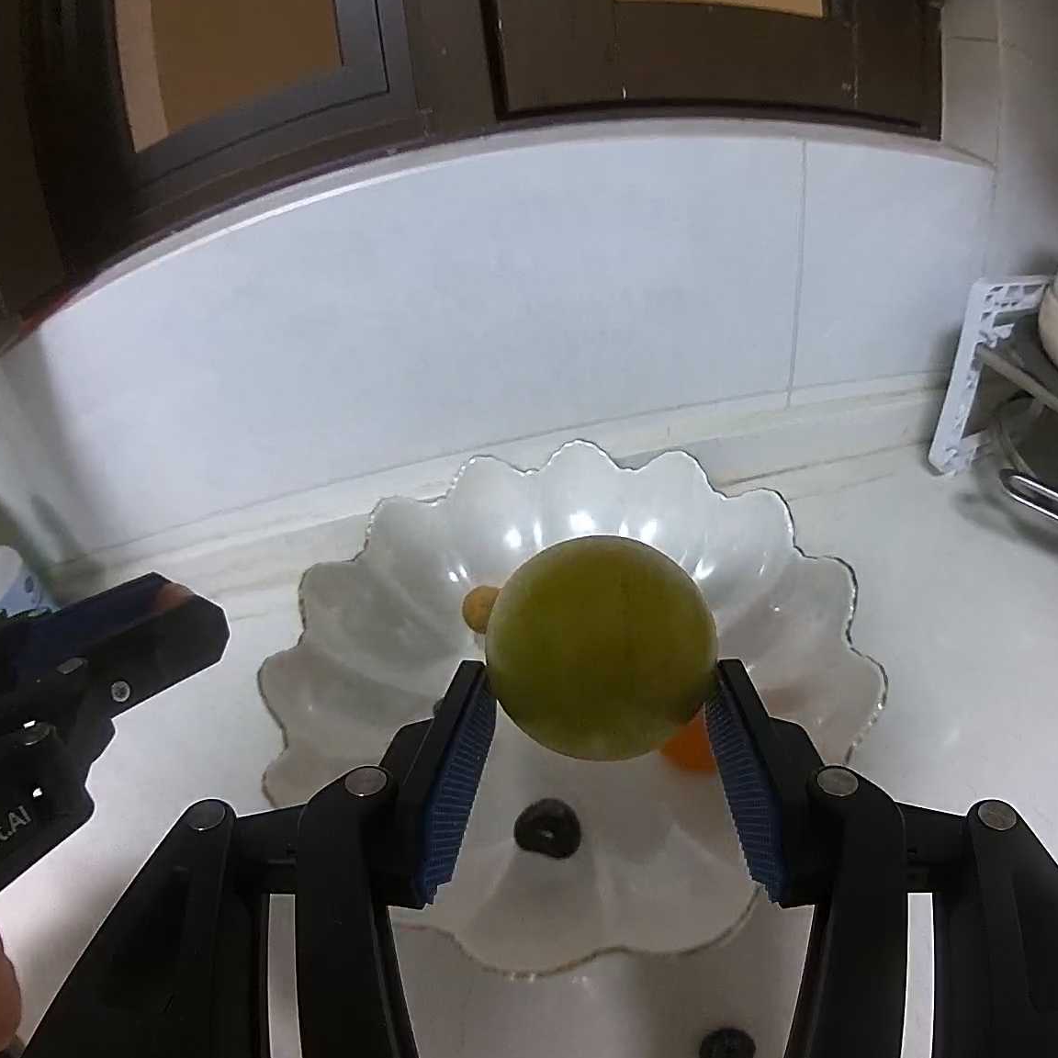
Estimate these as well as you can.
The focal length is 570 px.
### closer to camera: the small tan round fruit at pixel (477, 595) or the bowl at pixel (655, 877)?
The bowl

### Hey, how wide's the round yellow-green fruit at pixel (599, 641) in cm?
About 4.4 cm

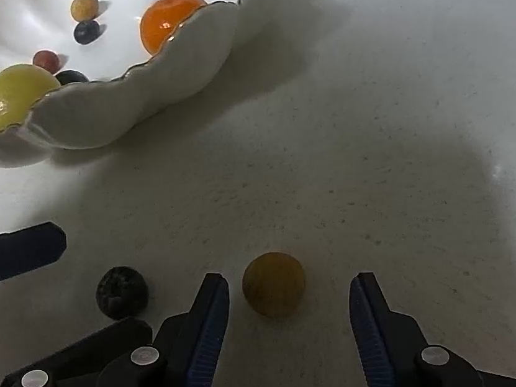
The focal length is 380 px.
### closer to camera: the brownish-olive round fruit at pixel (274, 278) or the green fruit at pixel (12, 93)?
The brownish-olive round fruit

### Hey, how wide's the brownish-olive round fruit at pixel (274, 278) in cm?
About 2.2 cm

